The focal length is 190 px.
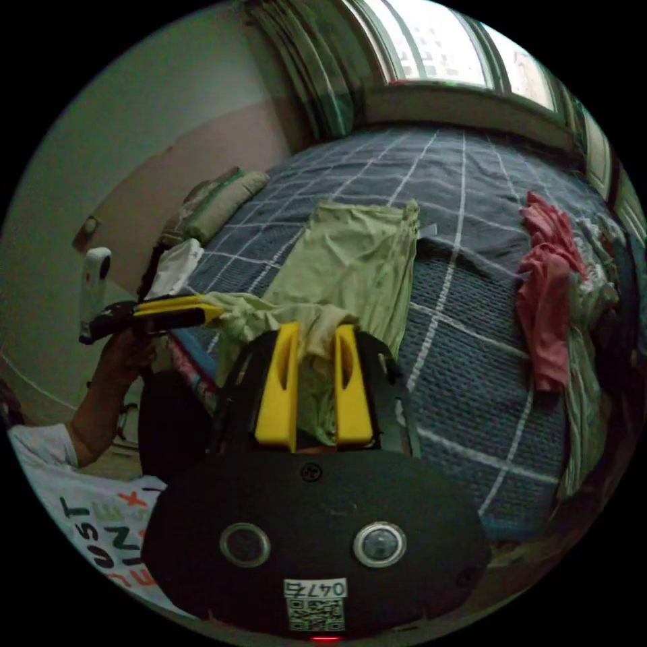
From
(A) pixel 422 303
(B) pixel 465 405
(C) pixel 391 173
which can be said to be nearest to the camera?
(B) pixel 465 405

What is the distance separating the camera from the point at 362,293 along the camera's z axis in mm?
366

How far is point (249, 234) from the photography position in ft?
2.40

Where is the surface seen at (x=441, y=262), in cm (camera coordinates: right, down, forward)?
(27.0, -15.2, 38.1)

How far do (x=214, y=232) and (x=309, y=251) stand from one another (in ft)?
2.38

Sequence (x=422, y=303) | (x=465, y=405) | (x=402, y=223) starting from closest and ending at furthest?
(x=465, y=405)
(x=422, y=303)
(x=402, y=223)

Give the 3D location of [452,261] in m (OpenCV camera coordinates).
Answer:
(0.297, -0.155, 0.370)

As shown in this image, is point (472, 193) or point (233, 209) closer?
point (472, 193)

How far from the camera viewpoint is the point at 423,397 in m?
0.28

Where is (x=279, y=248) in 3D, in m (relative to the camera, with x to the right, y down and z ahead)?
(-0.151, -0.259, 0.582)

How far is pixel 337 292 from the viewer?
1.279ft

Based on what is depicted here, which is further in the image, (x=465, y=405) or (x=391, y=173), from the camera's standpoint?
(x=391, y=173)

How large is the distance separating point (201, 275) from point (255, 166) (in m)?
1.41

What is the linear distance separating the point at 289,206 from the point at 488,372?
2.918ft

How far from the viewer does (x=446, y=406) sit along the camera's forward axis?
0.26 metres

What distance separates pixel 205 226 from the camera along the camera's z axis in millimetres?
821

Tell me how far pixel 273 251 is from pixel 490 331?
63.3 cm

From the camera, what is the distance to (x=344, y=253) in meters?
0.48

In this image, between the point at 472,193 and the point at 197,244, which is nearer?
the point at 472,193

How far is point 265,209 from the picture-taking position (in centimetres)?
81.6

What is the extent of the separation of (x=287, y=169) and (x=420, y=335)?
5.005 ft

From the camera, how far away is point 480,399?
9.54 inches

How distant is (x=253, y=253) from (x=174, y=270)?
1.596 feet
